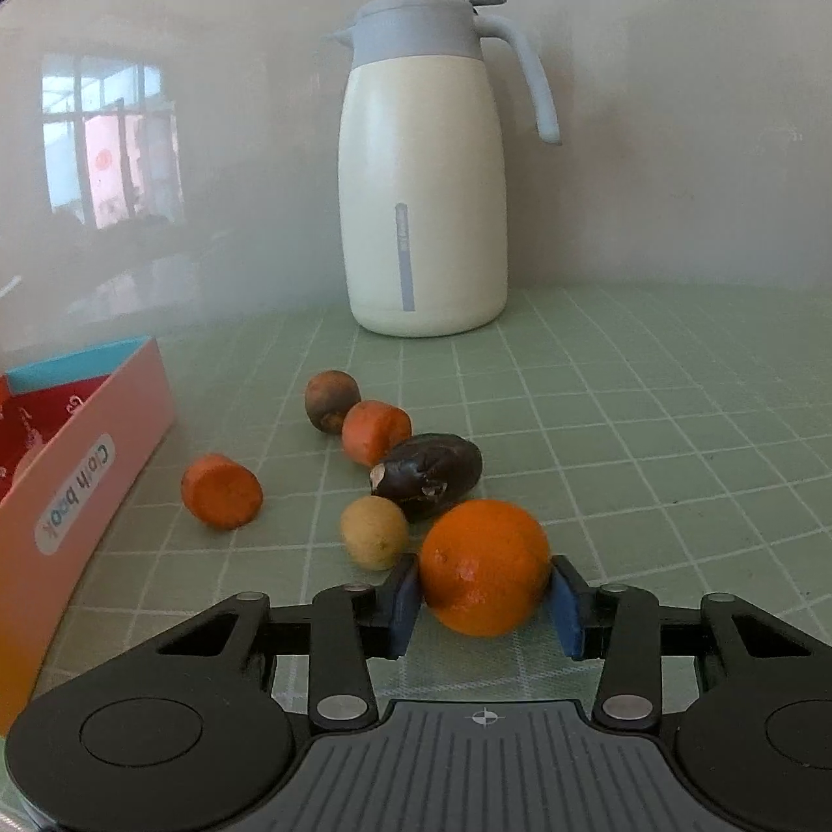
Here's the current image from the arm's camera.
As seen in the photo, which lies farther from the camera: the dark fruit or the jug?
jug

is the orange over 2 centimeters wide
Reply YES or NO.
YES

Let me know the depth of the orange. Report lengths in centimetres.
12.2

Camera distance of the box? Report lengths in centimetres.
15.8

